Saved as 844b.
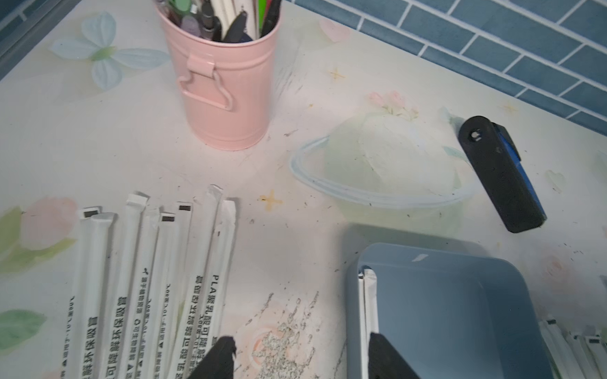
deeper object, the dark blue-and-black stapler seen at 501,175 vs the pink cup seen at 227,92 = dark blue-and-black stapler
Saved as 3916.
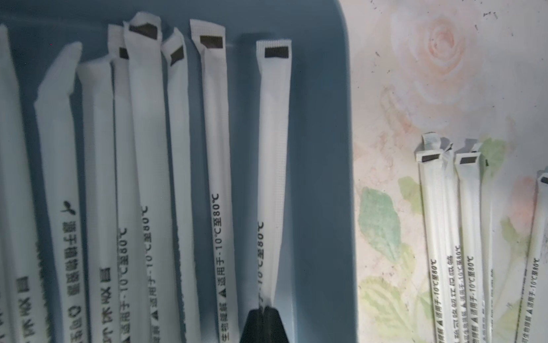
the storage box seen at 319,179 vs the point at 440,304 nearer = storage box seen at 319,179
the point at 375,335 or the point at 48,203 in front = point at 48,203
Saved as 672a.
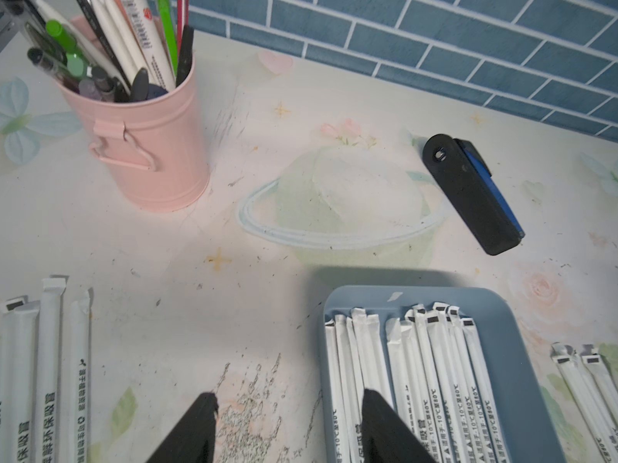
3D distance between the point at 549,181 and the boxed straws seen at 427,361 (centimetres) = 38
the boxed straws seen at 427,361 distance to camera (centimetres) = 25
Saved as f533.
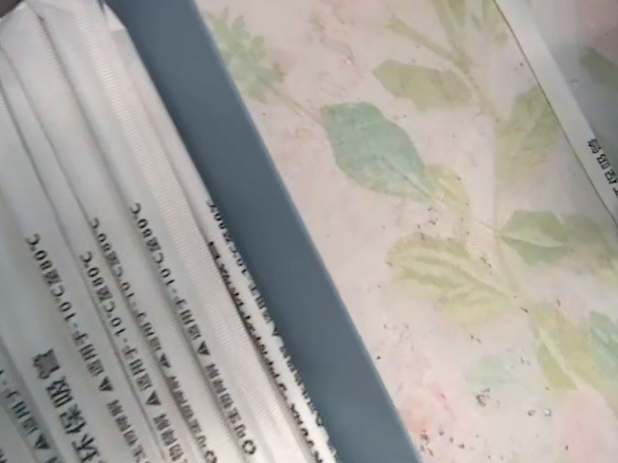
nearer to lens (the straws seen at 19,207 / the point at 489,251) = straws seen at 19,207
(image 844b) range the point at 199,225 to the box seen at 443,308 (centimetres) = 27
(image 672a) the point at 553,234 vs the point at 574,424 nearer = point at 574,424
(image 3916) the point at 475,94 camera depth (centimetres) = 18
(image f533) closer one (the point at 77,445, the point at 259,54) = point at 77,445
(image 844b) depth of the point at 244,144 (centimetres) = 26
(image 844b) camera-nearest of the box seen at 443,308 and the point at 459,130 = box seen at 443,308
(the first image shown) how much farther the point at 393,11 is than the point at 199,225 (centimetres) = 20
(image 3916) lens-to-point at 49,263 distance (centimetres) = 8
